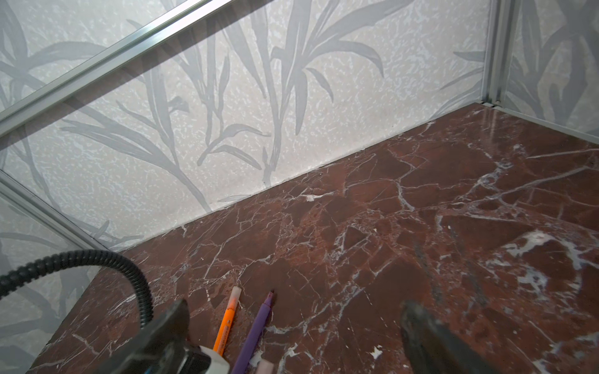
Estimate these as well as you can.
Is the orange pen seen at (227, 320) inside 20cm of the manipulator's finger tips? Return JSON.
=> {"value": false}
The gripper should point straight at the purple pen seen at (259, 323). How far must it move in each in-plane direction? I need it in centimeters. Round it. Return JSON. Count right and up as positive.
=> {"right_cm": -4, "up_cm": -22}
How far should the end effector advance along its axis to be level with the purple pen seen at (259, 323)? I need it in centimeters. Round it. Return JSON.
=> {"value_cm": 13}
